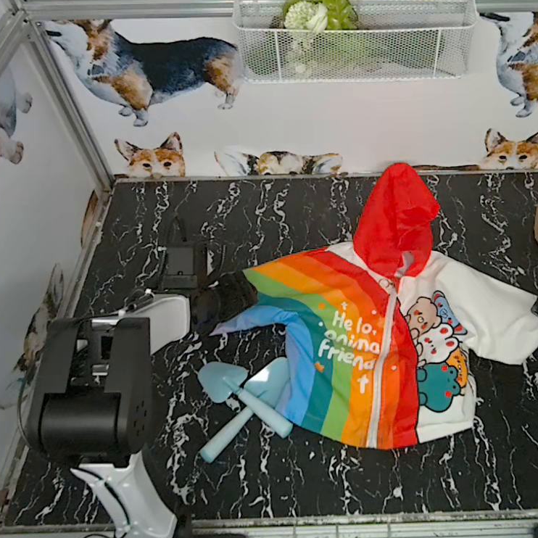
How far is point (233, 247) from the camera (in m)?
1.115
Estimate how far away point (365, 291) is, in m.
1.022
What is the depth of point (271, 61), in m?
0.898
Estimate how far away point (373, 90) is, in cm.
112.1
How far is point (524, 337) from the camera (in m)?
0.918
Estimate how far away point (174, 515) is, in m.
0.656
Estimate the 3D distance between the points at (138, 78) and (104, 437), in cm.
78.9
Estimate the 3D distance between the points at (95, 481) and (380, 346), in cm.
53.4
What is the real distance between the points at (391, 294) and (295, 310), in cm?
18.3
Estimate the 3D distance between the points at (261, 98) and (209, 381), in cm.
57.5
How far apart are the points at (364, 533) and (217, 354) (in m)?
0.378
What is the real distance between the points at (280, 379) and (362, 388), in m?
0.135
